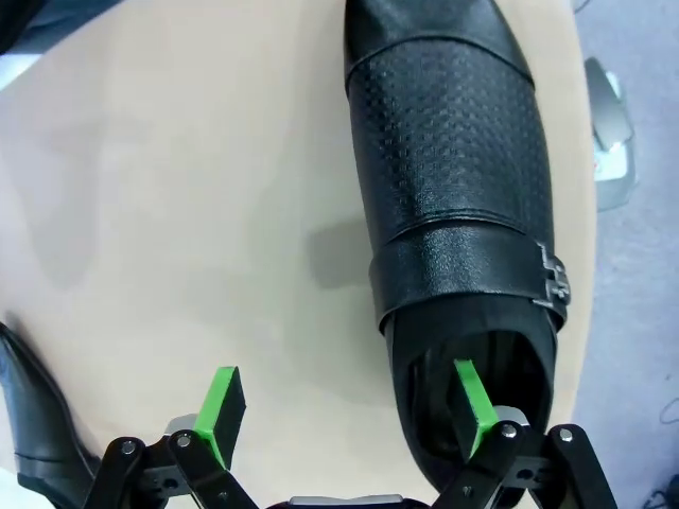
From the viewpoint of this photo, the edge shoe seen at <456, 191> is 12.8 cm away.
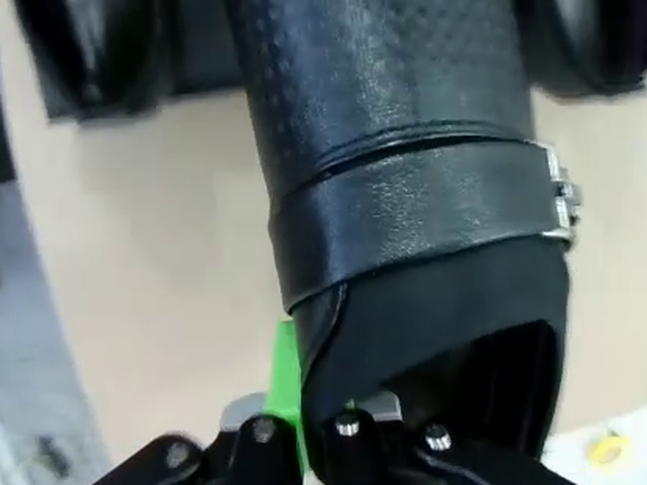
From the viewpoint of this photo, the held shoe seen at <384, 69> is 10.8 cm away.
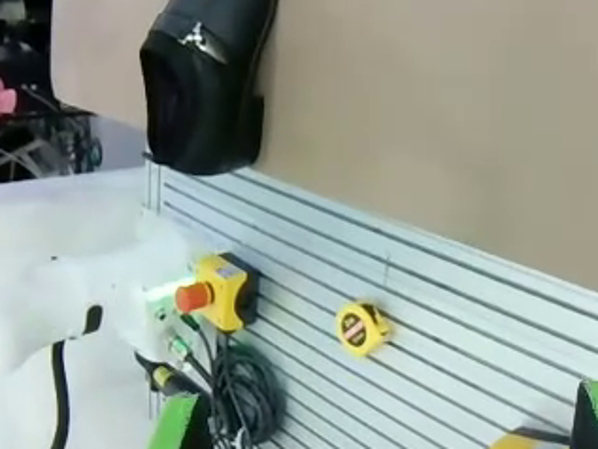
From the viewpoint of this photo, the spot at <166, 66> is 58.3 cm away.
